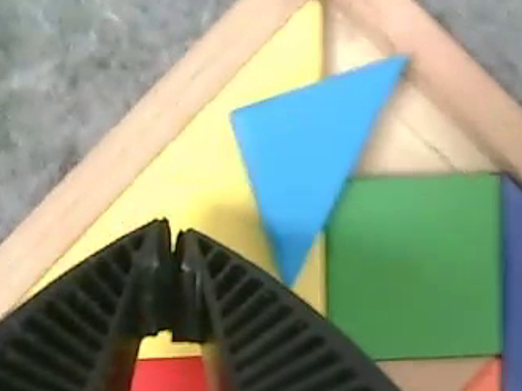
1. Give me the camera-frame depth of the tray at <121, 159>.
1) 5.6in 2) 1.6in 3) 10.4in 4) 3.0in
1) 5.6in
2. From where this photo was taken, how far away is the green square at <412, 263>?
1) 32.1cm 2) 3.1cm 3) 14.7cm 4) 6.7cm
3) 14.7cm
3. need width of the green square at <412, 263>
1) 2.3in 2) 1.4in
2) 1.4in
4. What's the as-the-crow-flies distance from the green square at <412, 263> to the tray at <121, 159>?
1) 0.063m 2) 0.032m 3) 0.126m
1) 0.063m
